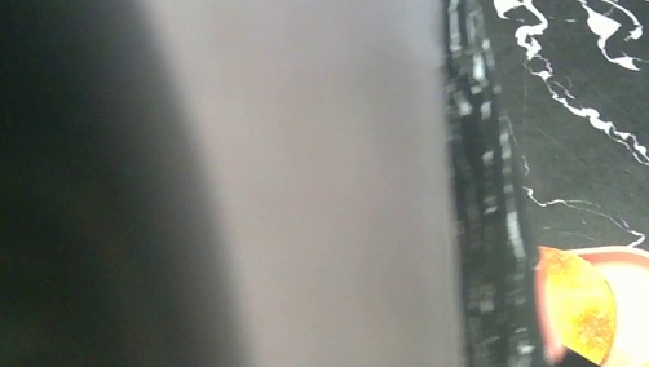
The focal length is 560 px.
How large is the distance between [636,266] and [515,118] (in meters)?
0.109

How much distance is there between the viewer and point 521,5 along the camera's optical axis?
0.345 meters

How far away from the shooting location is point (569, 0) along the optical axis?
334mm

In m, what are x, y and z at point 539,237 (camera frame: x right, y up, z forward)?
(0.114, -0.028, 0.285)

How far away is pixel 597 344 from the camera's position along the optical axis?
225mm

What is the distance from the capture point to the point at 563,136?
30.2 centimetres

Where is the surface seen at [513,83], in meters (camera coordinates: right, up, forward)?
(0.113, 0.060, 0.327)

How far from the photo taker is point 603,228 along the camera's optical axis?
0.274m

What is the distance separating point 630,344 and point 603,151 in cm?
10.5

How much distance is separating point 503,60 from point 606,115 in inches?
2.81

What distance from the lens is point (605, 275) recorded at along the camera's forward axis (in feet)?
0.851

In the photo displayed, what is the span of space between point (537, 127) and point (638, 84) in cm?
6.0

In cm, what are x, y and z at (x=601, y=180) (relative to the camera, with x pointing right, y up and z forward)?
(14.8, 0.2, 28.4)

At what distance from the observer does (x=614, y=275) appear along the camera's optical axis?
10.15 inches

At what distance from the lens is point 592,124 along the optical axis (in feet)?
0.978

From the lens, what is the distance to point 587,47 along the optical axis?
0.317m
